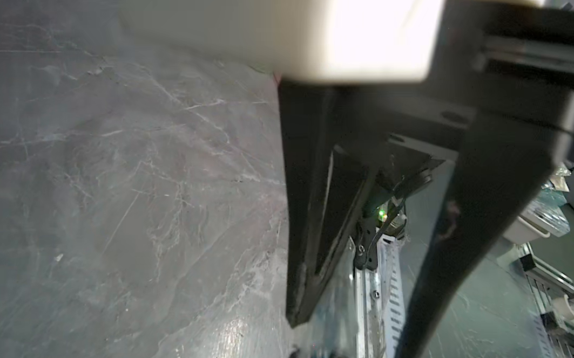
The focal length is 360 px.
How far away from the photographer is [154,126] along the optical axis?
1.314 ft

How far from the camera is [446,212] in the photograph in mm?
89

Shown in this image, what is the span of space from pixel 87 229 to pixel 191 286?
0.308ft

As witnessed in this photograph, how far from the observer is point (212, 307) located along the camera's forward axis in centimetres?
33.3

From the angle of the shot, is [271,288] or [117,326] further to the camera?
[271,288]

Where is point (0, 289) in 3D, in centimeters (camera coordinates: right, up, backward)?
(-18.7, -6.7, -26.4)

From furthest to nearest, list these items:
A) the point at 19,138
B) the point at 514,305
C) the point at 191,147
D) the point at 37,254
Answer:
the point at 514,305
the point at 191,147
the point at 19,138
the point at 37,254

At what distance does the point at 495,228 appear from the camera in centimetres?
8.2

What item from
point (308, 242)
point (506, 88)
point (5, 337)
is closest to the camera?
point (506, 88)

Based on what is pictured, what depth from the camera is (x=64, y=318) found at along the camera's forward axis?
27.4 cm

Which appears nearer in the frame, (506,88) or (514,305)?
(506,88)

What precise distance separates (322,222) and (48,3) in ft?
1.398

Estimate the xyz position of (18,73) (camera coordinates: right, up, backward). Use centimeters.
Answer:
(-23.8, 9.0, -35.0)

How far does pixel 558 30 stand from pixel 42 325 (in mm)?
319

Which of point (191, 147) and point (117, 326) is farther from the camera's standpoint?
point (191, 147)

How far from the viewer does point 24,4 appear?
39.1 centimetres

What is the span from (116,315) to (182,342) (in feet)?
0.175

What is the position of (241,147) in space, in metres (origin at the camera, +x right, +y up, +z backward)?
(-0.054, 0.037, -0.453)

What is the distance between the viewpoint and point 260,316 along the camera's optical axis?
35.2 cm

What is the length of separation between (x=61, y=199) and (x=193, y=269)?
11.7cm

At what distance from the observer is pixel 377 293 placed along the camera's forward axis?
17.21 inches

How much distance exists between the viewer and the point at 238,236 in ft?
1.263

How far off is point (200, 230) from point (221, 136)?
0.124 metres
